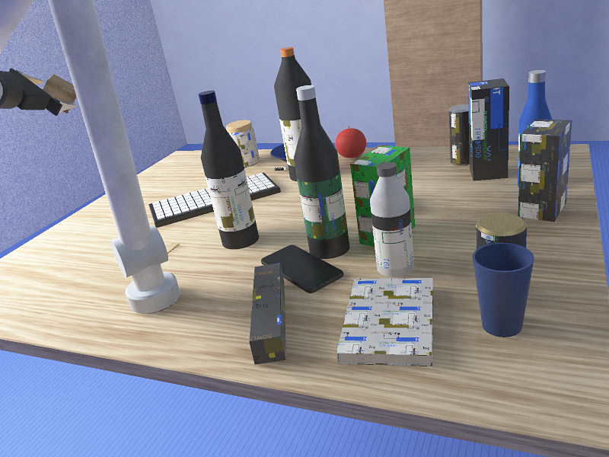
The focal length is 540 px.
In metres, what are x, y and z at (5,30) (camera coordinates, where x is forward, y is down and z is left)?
(0.702, -0.257, 0.388)

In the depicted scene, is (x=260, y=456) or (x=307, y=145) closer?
(x=307, y=145)

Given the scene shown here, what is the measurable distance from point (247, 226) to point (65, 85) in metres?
0.45

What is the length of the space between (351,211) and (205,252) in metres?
0.31

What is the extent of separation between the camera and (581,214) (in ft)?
3.22

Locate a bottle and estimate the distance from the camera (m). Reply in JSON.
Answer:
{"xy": [391, 224], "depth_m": 0.848}

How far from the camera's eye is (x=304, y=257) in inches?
38.61

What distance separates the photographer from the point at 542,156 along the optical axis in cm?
93.2

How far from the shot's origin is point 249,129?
4.806 feet

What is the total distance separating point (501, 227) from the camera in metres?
0.74

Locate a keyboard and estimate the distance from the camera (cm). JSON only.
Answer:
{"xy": [202, 202], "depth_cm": 127.1}

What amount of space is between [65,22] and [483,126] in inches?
32.09

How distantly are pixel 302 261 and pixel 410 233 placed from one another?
205mm

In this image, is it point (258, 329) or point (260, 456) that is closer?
point (258, 329)

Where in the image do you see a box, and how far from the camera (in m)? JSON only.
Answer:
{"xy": [489, 129], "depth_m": 1.128}

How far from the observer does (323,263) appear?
951 millimetres

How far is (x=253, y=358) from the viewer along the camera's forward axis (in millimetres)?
742

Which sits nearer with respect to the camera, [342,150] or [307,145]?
[307,145]

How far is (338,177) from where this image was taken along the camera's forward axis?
36.58 inches

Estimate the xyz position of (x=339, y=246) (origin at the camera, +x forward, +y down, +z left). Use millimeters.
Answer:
(973, 32, -64)
